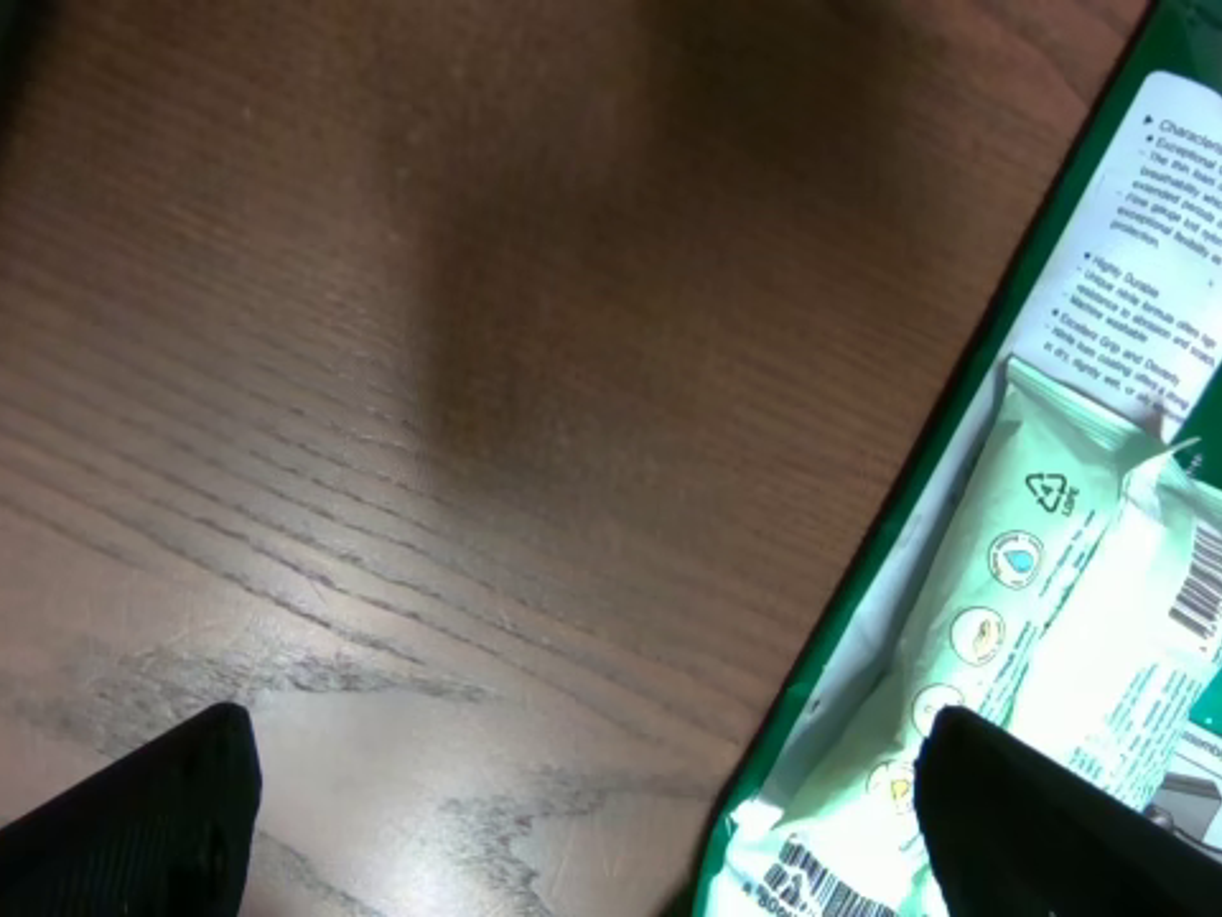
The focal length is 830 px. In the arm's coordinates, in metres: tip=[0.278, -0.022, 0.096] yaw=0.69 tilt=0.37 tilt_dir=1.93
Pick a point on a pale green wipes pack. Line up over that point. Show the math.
Pale green wipes pack: pixel (1098, 551)
Where the gripper would land: (520, 552)
Offset right in the picture ≈ 0.127 m
Offset up in the picture ≈ 0.006 m
Picture right, in the arm's axes = (cos(yaw), sin(yaw)) = (cos(0.69), sin(0.69)) = (0.771, 0.637)
Picture up, in the arm's axes = (-sin(yaw), cos(yaw)) = (-0.637, 0.771)
Move = offset right · picture right + offset up · picture up = 0.127 · (0.771, 0.637) + 0.006 · (-0.637, 0.771) = (0.094, 0.086) m
New position = tip + move = (0.278, -0.022) + (0.094, 0.086) = (0.372, 0.064) m
Length of the move = √(0.094² + 0.086²) = 0.127 m
Lined up before the move (within 0.02 m)? 0.127 ≥ 0.02, so no
